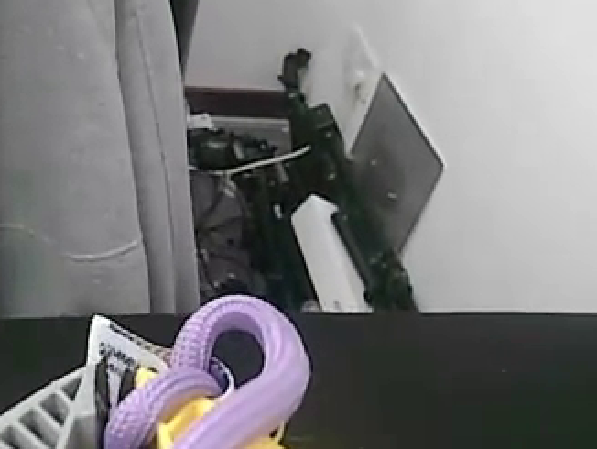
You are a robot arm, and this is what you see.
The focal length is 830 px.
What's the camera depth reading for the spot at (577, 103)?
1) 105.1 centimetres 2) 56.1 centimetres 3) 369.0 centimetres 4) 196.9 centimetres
1) 105.1 centimetres
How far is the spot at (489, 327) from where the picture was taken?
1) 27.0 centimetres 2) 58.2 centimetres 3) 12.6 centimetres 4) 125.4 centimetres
2) 58.2 centimetres
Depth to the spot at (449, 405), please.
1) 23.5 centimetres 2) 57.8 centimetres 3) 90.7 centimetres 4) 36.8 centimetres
2) 57.8 centimetres
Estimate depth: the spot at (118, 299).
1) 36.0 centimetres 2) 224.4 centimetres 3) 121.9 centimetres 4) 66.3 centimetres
4) 66.3 centimetres
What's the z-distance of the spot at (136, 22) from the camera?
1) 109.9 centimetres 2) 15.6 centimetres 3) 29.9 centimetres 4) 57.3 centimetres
4) 57.3 centimetres
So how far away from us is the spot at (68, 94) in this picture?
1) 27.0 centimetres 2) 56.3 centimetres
2) 56.3 centimetres
